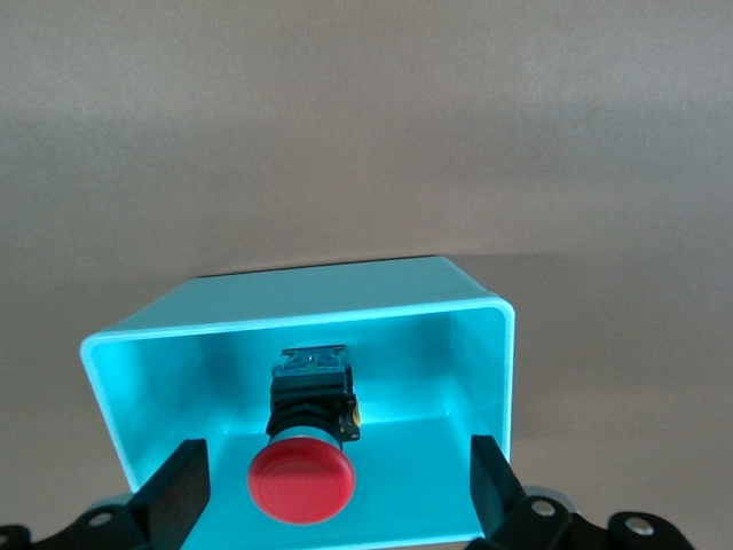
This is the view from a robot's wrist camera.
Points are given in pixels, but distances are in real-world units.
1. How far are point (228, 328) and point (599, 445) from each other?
0.226 meters.
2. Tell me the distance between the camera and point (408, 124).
0.193 meters.
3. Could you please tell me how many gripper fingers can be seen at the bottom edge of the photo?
Two gripper fingers can be seen.
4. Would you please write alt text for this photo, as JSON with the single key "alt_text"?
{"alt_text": "A red push button with a black body inside a bright blue open container, with two black gripper fingers in the foreground."}
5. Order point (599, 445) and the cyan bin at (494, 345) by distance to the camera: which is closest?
The cyan bin at (494, 345).
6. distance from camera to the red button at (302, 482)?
0.158 meters.
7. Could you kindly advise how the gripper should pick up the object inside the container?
Please grip it gently by its sides, taking care not to press down on its round cap or knock the container walls.
